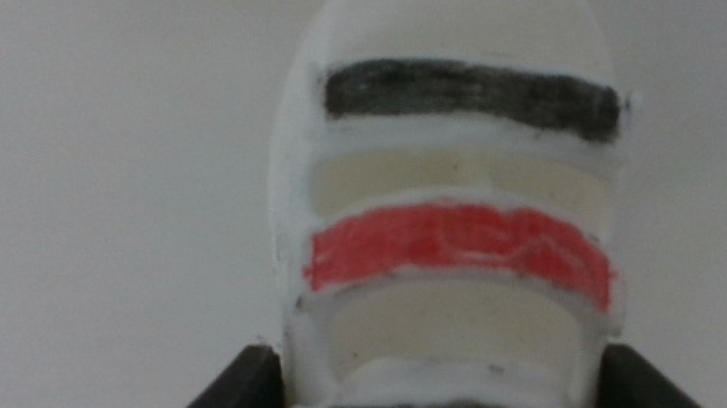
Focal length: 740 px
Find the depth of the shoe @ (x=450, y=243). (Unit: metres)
About 0.089 m.
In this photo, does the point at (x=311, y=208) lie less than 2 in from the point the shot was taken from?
No.
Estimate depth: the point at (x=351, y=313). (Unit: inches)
Depth: 3.6 in.
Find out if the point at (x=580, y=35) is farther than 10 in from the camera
No.
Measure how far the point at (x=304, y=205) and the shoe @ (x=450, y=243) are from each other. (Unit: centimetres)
Close to 2.2 cm.
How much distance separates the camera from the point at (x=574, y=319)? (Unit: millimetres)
I'd estimate 96 mm.
